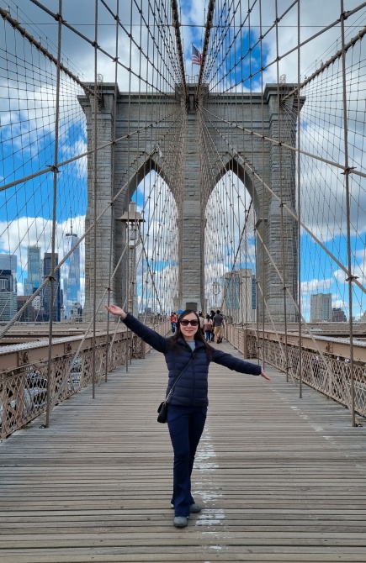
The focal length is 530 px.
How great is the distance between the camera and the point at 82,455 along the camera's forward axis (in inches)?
131

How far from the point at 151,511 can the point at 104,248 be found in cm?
2117

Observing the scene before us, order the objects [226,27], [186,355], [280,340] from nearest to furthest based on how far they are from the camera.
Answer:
[186,355] < [280,340] < [226,27]

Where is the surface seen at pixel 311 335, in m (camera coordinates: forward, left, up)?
(5.46, -1.34, -0.56)

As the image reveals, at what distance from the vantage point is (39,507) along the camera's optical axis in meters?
2.44

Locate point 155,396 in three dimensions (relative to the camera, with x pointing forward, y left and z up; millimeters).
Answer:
(5840, 308, -1274)

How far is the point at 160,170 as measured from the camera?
2417 cm

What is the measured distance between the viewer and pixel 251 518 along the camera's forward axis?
2301mm

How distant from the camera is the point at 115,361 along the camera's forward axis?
9.16 meters

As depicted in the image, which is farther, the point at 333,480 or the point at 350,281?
the point at 350,281

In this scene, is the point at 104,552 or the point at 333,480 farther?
the point at 333,480

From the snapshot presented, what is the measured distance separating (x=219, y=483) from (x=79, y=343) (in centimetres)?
358

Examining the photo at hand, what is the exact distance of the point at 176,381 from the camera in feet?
7.89

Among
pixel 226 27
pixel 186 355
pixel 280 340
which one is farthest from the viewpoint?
pixel 226 27

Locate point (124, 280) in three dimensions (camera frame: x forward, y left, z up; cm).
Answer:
(2445, 274, 6)

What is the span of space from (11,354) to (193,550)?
2338 mm

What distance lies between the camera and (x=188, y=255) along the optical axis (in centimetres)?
2189

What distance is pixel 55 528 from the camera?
85.8 inches

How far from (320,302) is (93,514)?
66.5 feet

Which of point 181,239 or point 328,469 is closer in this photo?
point 328,469

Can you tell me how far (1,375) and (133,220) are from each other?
8.21m

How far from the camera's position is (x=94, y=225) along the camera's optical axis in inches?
232

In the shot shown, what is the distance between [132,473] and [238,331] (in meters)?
9.79
